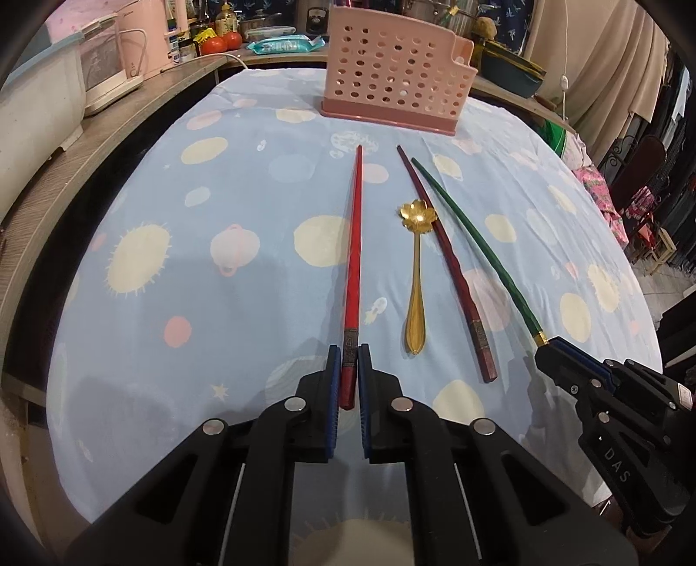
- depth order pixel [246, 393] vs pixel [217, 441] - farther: pixel [246, 393]
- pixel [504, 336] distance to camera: 6.1 inches
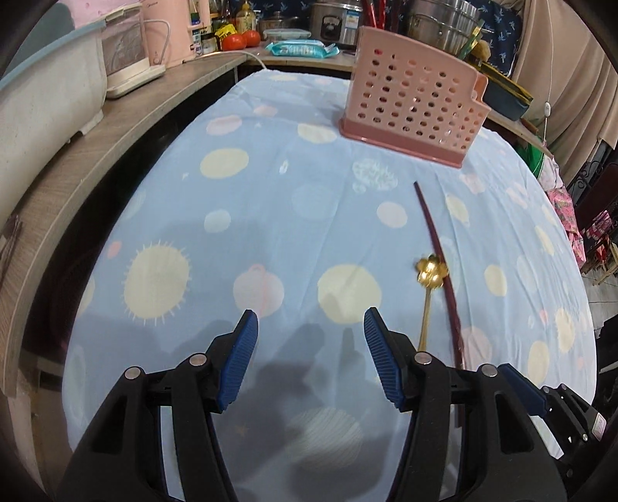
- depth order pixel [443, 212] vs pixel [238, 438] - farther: pixel [443, 212]
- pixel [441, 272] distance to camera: 6.8 inches
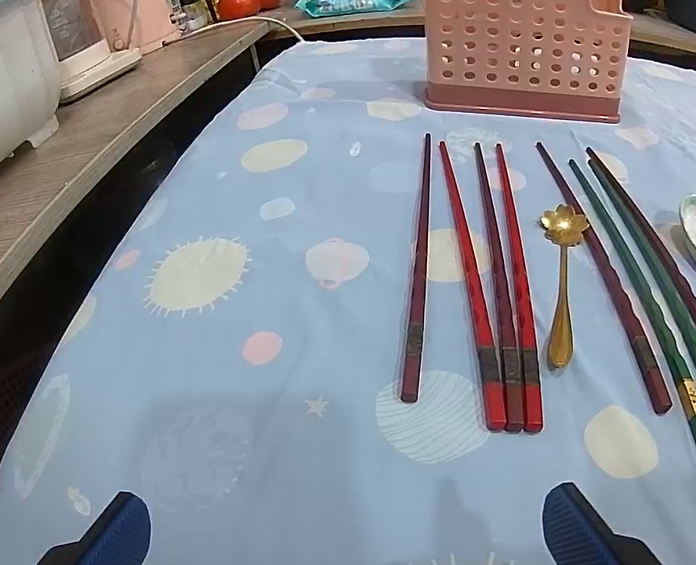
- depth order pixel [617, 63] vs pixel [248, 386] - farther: pixel [617, 63]
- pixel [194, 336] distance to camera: 9.4 inches
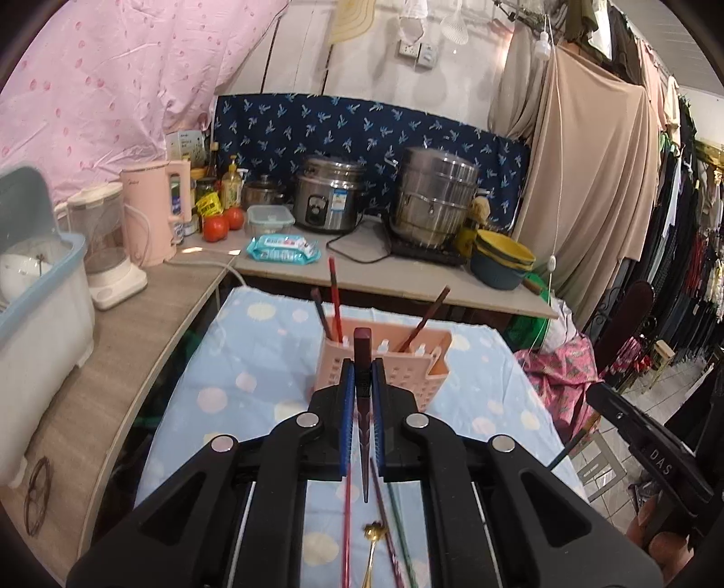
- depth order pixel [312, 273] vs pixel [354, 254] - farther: pixel [354, 254]
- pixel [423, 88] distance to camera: 39.7 inches
